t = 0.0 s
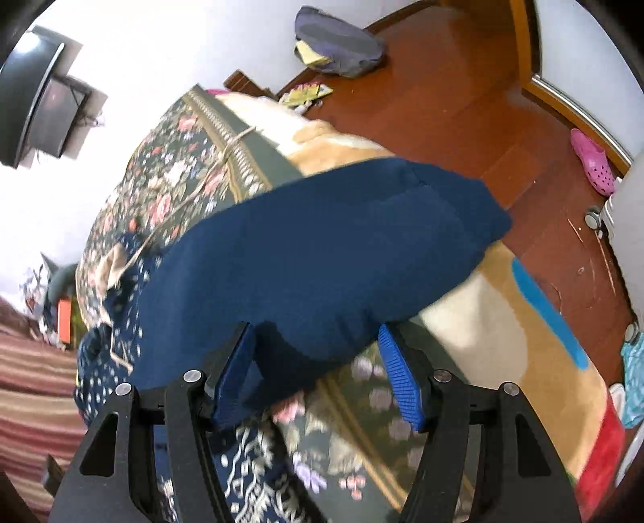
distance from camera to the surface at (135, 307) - 0.244m.
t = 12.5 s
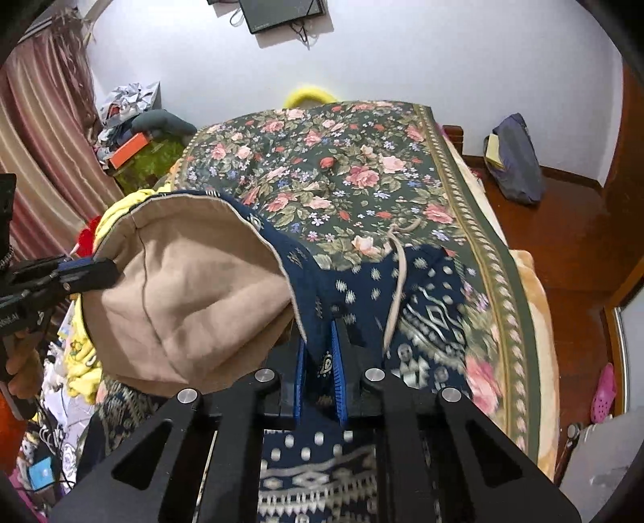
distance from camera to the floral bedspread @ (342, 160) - 0.451m.
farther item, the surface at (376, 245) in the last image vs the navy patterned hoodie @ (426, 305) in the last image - The surface at (376, 245) in the last image.
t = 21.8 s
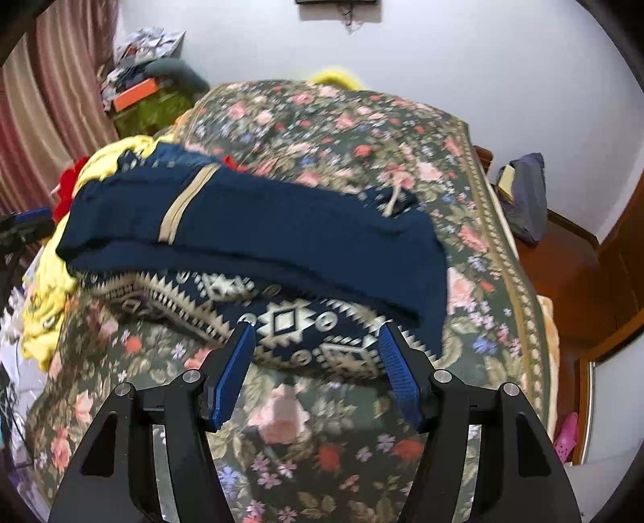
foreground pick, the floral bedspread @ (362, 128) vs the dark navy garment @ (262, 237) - The dark navy garment.
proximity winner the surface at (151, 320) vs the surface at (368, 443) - The surface at (368, 443).
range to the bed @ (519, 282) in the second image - 0.226m.
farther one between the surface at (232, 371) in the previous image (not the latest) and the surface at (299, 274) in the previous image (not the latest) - The surface at (232, 371) in the previous image (not the latest).
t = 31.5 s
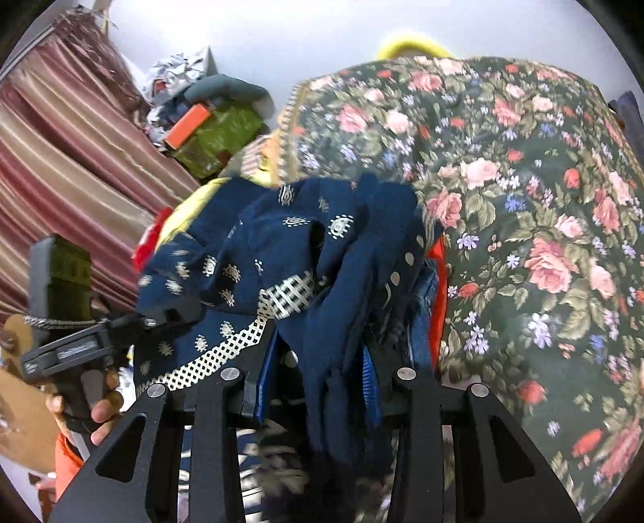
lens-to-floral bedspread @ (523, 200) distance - 0.177m.
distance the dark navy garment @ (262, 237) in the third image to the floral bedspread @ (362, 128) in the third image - 0.364m.
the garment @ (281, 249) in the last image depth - 0.101m.
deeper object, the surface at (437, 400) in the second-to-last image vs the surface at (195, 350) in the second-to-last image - The surface at (195, 350) in the second-to-last image.
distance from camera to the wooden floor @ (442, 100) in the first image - 0.694m.
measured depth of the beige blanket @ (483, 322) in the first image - 0.105m.
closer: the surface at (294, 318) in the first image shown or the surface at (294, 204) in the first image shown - The surface at (294, 318) in the first image shown.
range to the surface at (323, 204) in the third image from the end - 0.369m.
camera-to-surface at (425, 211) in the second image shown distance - 0.364m.
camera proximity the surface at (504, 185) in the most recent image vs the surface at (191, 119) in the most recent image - The surface at (504, 185) in the most recent image.
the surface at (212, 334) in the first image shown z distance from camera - 0.128m.
